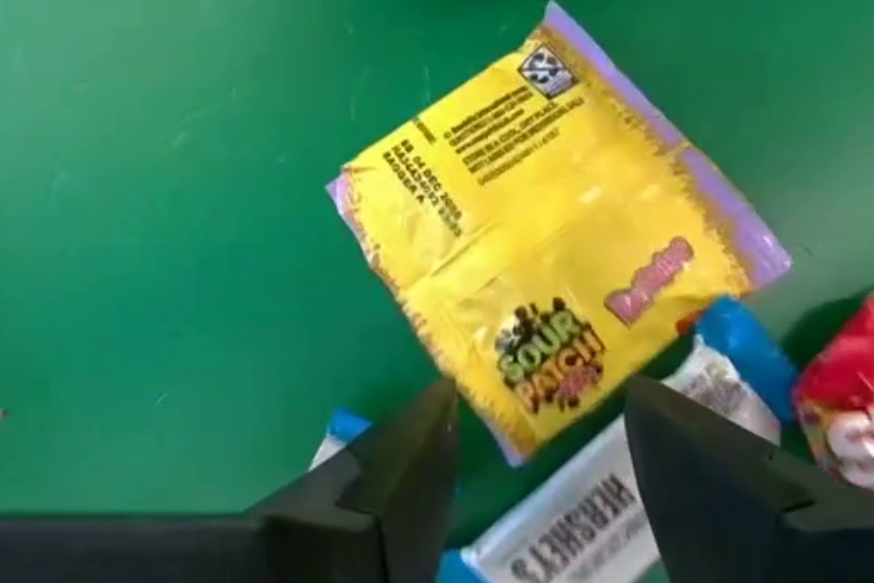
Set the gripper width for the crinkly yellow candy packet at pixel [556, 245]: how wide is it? 0.073 m
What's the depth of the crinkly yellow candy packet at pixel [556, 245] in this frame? 0.120 m
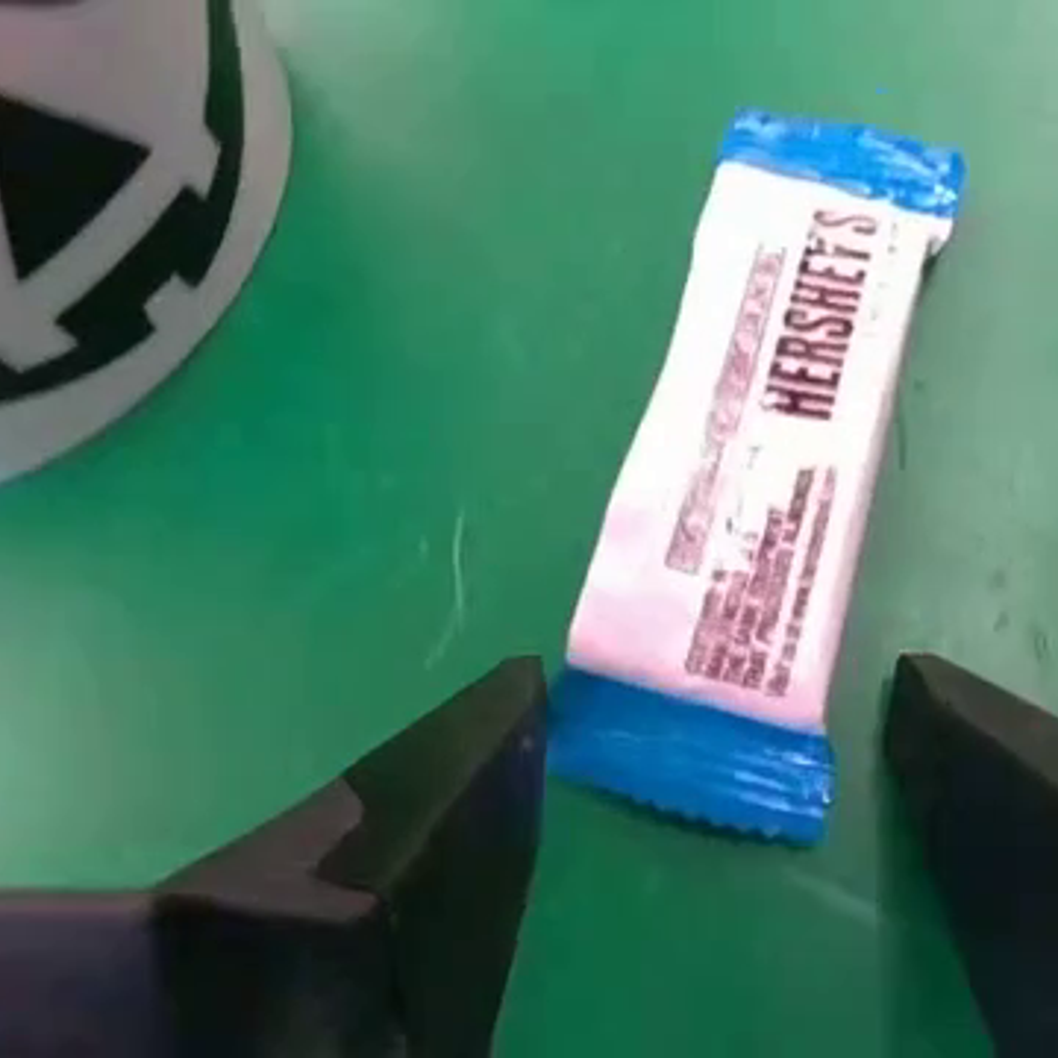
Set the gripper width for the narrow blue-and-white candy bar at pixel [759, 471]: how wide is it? 0.027 m
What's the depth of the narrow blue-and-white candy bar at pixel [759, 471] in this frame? 0.109 m
